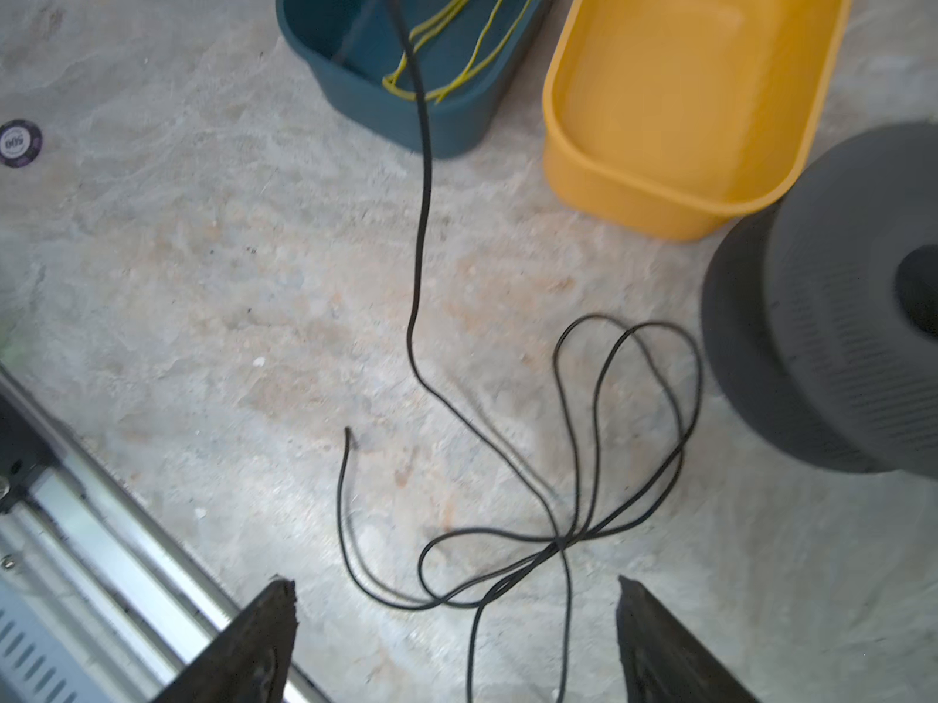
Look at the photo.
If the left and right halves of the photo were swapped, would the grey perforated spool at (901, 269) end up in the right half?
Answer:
no
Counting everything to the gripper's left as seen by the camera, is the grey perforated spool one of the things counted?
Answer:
no
